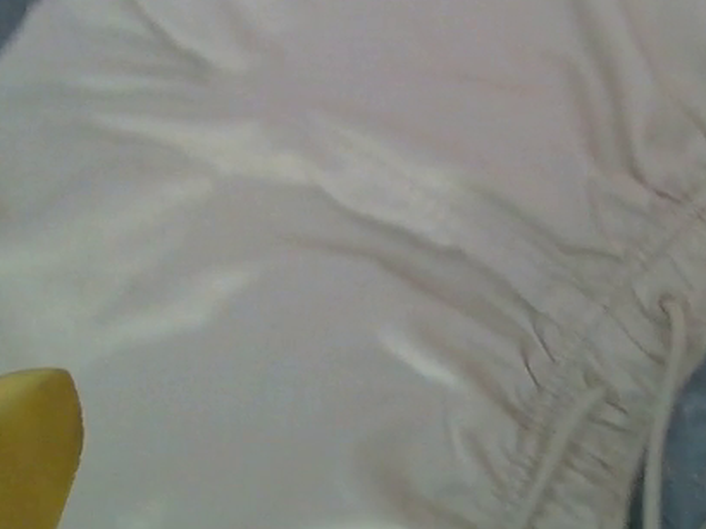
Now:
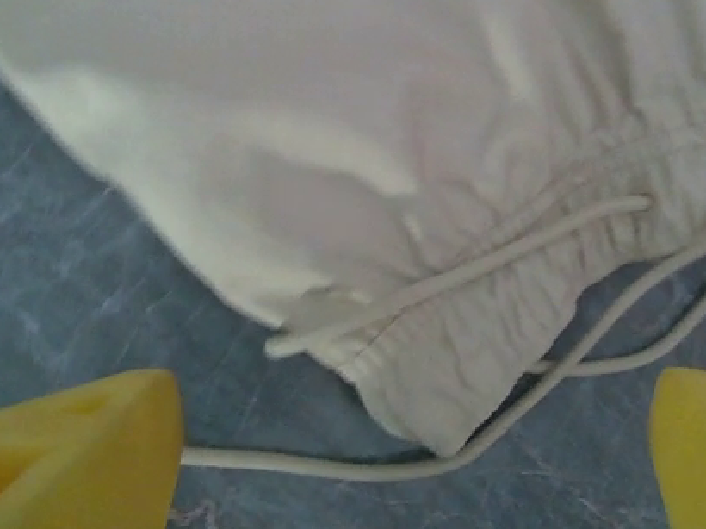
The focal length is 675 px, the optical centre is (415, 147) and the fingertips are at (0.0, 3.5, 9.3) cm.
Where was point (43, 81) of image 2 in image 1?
out of view
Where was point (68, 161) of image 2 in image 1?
out of view
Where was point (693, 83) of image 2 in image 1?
[567, 262]
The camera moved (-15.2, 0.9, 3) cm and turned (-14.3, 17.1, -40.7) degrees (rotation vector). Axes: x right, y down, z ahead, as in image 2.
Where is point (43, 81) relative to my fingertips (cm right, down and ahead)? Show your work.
Same point in image 1: out of view, so can't triangulate
Depth by eye ≈ 20.8 cm
Right of the camera = (x - centre x) · depth / focal length = (43 - 415) · 20.8 / 675 = -11.5 cm
Down from the camera = (y - centre y) · depth / focal length = (81 - 147) · 20.8 / 675 = -2.0 cm
Offset = (right, down, depth) - fingertips = (-11.5, -2.0, 20.8) - (0.0, 3.5, 9.3) = (-11.5, -5.5, 11.5) cm
Between the fingers? no
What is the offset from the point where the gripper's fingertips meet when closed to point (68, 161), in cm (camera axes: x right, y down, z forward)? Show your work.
Same point in image 1: out of view, so can't triangulate
Depth by eye ≈ 20.8 cm
Right of the camera = (x - centre x) · depth / focal length = (68 - 415) · 20.8 / 675 = -10.7 cm
Down from the camera = (y - centre y) · depth / focal length = (161 - 147) · 20.8 / 675 = 0.4 cm
Offset = (right, down, depth) - fingertips = (-10.7, 0.4, 20.8) - (0.0, 3.5, 9.3) = (-10.7, -3.1, 11.5) cm
Between the fingers? no
